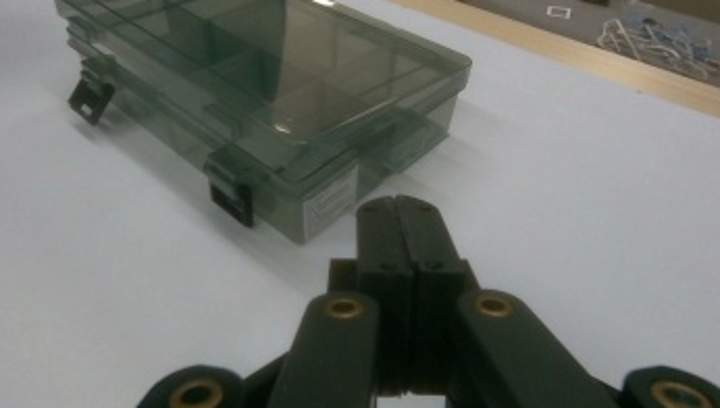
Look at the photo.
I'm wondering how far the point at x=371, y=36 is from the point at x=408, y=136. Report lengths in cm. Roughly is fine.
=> Best guess: 10cm.
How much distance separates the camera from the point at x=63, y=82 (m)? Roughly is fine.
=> Somewhere near 0.29m.
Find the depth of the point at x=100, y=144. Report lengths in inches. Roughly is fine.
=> Roughly 10in.
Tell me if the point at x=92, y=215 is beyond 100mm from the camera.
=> yes
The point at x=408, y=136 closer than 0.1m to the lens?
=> no
